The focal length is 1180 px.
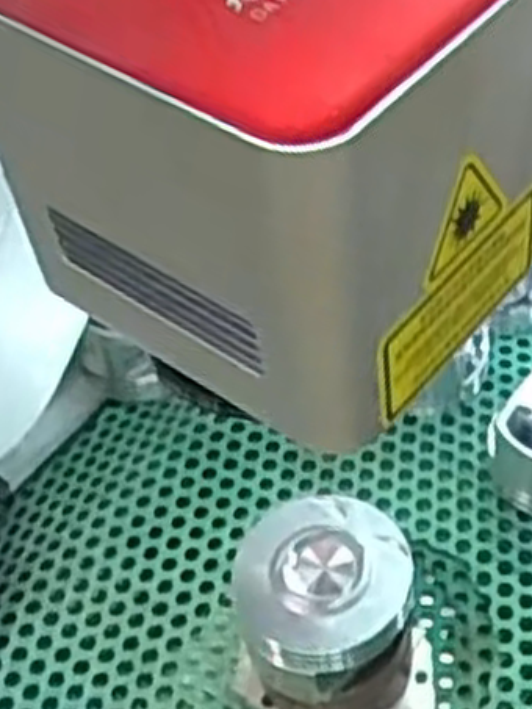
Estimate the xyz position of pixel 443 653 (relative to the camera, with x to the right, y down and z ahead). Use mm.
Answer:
(83, 140, 549)

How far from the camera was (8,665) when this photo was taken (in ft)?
1.859

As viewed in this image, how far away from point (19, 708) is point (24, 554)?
82 mm

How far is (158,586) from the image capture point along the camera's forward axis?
582 mm

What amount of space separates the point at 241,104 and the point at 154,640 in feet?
1.250

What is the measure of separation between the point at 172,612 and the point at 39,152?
1.101 feet

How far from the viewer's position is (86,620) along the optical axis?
0.576 m

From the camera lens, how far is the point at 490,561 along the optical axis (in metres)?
0.569

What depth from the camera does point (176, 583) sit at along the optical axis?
57.9 centimetres

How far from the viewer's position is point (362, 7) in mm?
249

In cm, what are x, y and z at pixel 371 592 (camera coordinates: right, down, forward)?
(4.4, 9.8, 48.7)

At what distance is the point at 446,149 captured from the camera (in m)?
0.258

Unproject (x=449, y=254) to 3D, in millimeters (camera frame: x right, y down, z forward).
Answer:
(44, -24, 277)

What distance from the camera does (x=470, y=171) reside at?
267 millimetres

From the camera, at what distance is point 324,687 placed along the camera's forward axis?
0.498 meters
